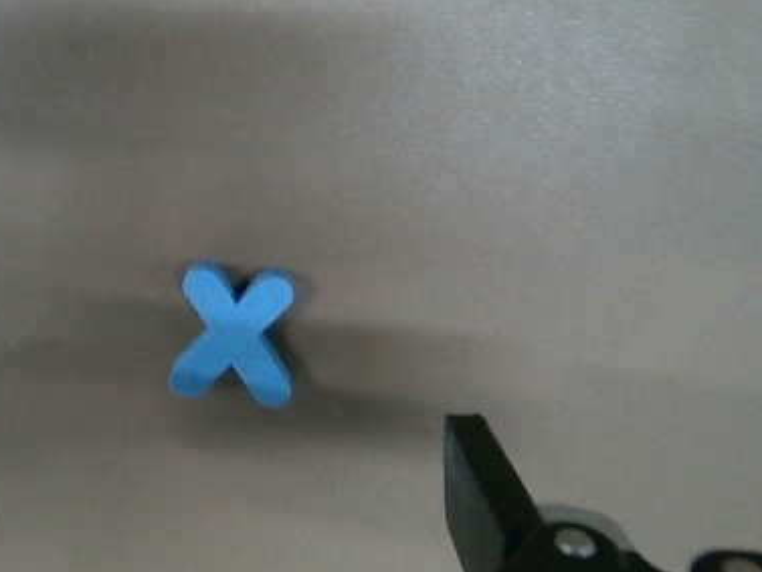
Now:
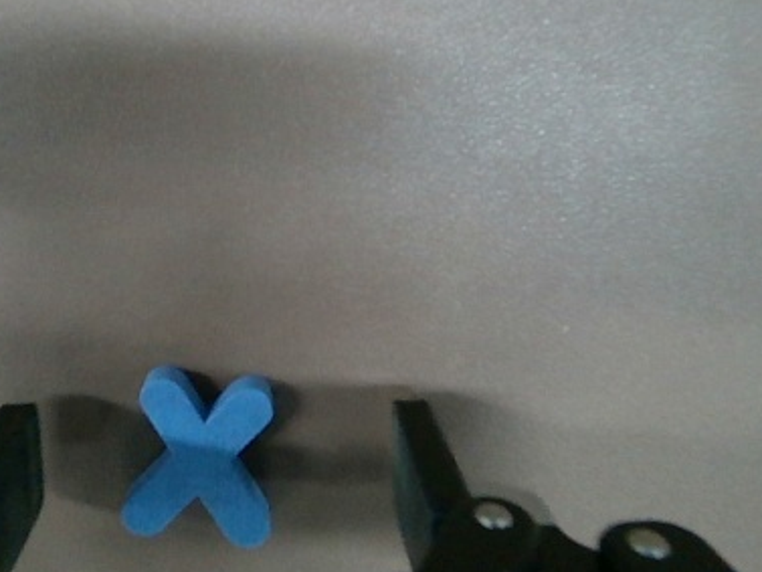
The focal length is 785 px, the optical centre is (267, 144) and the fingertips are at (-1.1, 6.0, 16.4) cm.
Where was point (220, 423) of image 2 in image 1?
[249, 306]
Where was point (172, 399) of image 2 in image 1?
[210, 286]
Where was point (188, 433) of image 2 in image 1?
[224, 314]
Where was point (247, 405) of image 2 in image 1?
[272, 291]
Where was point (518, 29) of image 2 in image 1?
out of view
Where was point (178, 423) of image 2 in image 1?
[215, 306]
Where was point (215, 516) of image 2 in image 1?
[245, 381]
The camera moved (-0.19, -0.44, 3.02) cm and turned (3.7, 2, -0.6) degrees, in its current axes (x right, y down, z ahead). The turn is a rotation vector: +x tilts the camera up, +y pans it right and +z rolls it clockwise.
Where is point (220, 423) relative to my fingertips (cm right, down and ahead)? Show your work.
In image 1: (249, 306)
Lens distortion: small
Corrected for the turn = (249, 306) rotated by (-3.7, -2, 0.6) degrees = (219, 360)
Shift in y = 360 - 423 = -63 px
Pixels from centre = 360 - 144 = 216 px
Depth = (focal length * move down - pixels from centre * move ahead) / shift = (785 * (-0.44) - 216 * 3.02) / (-63) = (-345.4 - 652.32) / (-63) = -997.72 / (-63) = 15.8 cm
Right of the camera = (x - centre x) * depth / focal length = (220 - 267) * 15.8 / 785 = -0.9 cm
Down from the camera = (y - centre y) * depth / focal length = (423 - 144) * 15.8 / 785 = 5.6 cm
Offset = (right, down, depth) - fingertips = (-0.9, 5.6, 15.8) - (-1.1, 6.0, 16.4) = (0.2, -0.4, -0.6) cm
Between the fingers? yes
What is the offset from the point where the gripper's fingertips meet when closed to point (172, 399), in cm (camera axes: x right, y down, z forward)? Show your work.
In image 1: (210, 286)
Lens distortion: small
Corrected for the turn = (210, 286) rotated by (-3.7, -2, 0.6) degrees = (180, 339)
Shift in y = 339 - 399 = -60 px
Pixels from centre = 339 - 144 = 195 px
Depth = (focal length * move down - pixels from centre * move ahead) / shift = (785 * (-0.44) - 195 * 3.02) / (-60) = (-345.4 - 588.9) / (-60) = -934.3 / (-60) = 15.6 cm
Right of the camera = (x - centre x) * depth / focal length = (172 - 267) * 15.6 / 785 = -1.9 cm
Down from the camera = (y - centre y) * depth / focal length = (399 - 144) * 15.6 / 785 = 5.1 cm
Offset = (right, down, depth) - fingertips = (-1.9, 5.1, 15.6) - (-1.1, 6.0, 16.4) = (-0.8, -0.9, -0.8) cm
Between the fingers? yes
